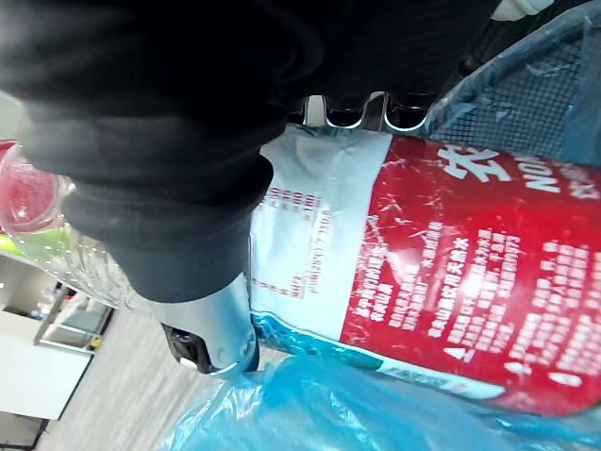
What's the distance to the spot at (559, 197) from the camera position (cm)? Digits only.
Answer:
8.5
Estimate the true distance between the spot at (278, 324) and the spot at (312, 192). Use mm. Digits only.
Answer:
43
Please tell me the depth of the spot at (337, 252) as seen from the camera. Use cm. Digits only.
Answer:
7.9
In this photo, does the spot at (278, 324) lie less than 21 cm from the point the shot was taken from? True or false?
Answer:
true
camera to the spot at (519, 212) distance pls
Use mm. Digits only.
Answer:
82
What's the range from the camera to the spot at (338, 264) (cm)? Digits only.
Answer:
7.9
